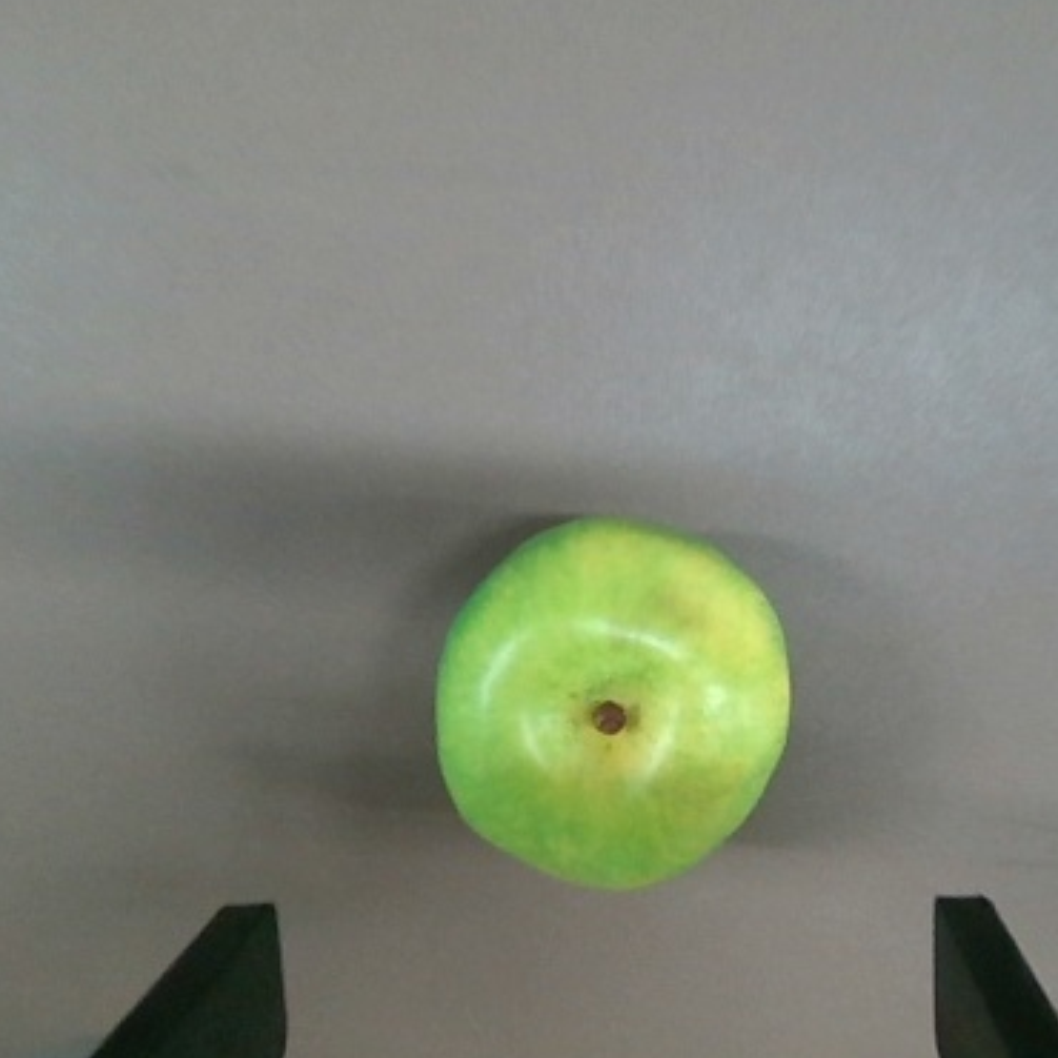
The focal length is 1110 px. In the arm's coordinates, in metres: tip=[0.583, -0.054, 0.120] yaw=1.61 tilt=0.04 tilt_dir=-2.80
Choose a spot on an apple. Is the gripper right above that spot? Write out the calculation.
Apple: at (610, 701)
Going straight down, the gripper lands at: (629, 795)
Offset right in the picture: about -0.003 m
Offset up in the picture: about 0.019 m
Picture right, in the arm's axes = (cos(yaw), sin(yaw)) = (cos(1.61), sin(1.61)) = (-0.039, 0.999)
Picture up, in the arm's axes = (-sin(yaw), cos(yaw)) = (-0.999, -0.039)
Move = offset right * picture right + offset up * picture up = -0.003 * (-0.039, 0.999) + 0.019 * (-0.999, -0.039) = (-0.019, -0.004) m
Goal = tip + move = (0.583, -0.054) + (-0.019, -0.004) = (0.564, -0.058) m
Length of the move = sqrt((-0.019)^2 + (-0.004)^2) = 0.019 m
Lined up (within 0.02 m)? 0.019 < 0.02, so yes
